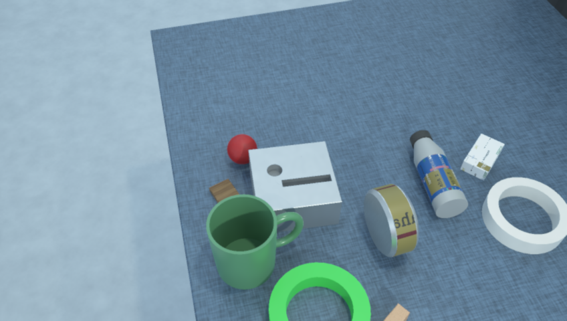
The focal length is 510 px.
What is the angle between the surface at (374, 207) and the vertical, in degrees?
0 deg
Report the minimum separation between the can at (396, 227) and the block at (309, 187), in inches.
1.2in
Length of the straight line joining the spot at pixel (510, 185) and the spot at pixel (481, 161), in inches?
2.1in
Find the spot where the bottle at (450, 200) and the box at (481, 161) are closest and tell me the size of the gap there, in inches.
1.0in
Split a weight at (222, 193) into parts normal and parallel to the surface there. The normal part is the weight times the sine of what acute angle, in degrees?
90 deg
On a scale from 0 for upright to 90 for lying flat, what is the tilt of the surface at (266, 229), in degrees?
2 deg
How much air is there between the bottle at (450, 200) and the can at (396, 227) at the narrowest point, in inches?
2.1in
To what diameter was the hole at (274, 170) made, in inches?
0.8in
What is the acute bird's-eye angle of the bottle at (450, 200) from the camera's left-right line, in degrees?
81 deg
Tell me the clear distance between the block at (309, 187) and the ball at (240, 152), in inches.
0.3in
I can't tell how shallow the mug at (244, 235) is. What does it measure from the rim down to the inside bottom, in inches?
3.4in
